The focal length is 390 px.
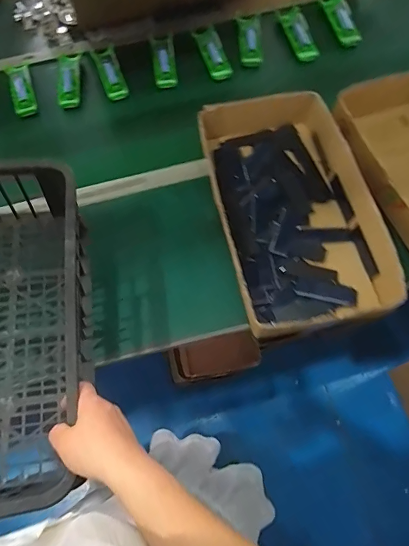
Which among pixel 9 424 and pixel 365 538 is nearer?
pixel 9 424

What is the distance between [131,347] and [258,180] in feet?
1.215

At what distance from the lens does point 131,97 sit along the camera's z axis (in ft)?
2.789

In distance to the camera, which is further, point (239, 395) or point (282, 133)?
point (239, 395)

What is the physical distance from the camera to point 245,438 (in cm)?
125.7

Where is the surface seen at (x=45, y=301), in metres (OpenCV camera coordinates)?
(-0.237, 0.041, 0.576)

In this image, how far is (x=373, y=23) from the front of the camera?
1001mm

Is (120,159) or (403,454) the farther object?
(403,454)

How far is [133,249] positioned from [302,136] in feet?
1.298

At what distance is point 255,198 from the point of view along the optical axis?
69.6 cm

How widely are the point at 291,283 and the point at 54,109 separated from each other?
64.4 cm

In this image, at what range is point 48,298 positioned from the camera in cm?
57.7

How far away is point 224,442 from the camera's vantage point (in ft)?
4.141

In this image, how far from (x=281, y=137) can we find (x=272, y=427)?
0.888m

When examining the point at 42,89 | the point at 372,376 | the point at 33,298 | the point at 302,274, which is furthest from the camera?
the point at 372,376

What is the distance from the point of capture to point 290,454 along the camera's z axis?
123.7 cm

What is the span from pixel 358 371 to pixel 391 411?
0.146m

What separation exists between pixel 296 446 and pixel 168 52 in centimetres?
115.0

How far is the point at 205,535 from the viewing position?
313 millimetres

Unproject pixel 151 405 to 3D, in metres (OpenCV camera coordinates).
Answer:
(-0.163, 0.401, 1.208)

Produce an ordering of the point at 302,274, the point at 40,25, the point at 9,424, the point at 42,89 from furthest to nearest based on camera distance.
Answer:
the point at 40,25 > the point at 42,89 > the point at 302,274 > the point at 9,424

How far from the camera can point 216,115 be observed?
723 mm

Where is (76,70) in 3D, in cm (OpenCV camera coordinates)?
(-29.1, -46.1, 85.8)
